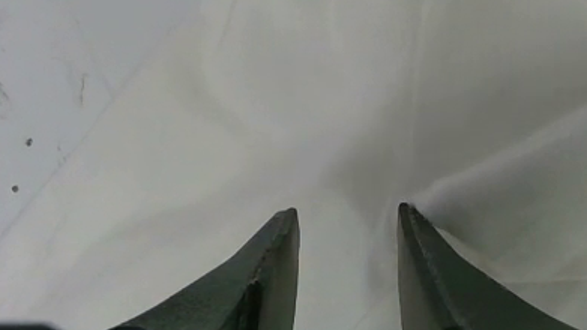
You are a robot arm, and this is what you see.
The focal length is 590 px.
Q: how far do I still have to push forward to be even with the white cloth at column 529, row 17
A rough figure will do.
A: 5 centimeters
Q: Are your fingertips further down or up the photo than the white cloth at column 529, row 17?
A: down
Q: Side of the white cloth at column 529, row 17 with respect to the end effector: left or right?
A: right
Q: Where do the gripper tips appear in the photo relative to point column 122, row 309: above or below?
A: above
